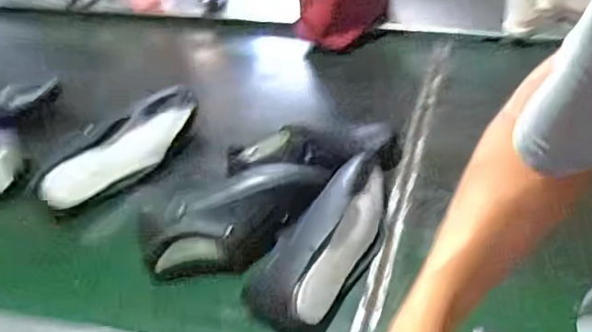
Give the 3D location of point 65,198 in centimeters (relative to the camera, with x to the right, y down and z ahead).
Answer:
(-33.9, 5.1, 93.1)

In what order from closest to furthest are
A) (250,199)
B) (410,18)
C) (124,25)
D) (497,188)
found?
(497,188) < (250,199) < (410,18) < (124,25)

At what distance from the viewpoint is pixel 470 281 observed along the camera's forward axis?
37.3 centimetres

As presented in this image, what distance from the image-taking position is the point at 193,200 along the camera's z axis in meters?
0.808

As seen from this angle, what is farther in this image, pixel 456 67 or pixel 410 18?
pixel 410 18

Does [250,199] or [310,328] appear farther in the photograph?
[250,199]

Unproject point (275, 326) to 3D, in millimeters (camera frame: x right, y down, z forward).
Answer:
(-21, 204, 708)

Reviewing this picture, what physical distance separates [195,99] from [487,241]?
2.418 feet

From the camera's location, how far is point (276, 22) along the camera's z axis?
1323 millimetres

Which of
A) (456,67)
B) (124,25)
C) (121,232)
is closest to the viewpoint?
(121,232)

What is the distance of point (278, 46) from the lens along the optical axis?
4.112 ft

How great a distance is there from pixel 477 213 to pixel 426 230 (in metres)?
0.449

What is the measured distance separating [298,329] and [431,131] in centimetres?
43.7

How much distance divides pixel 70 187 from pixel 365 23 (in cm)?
63.5

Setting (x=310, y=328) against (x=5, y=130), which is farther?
(x=5, y=130)

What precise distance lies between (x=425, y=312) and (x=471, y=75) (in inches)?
30.47

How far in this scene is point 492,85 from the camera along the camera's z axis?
1004 mm

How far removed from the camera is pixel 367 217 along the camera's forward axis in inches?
28.84

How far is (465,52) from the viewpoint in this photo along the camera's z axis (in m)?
1.094

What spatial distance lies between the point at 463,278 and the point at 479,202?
0.058 metres

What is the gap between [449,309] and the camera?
367 mm

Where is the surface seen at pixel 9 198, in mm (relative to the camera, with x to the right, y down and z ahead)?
(-458, 55, 1033)

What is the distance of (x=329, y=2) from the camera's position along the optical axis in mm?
1126
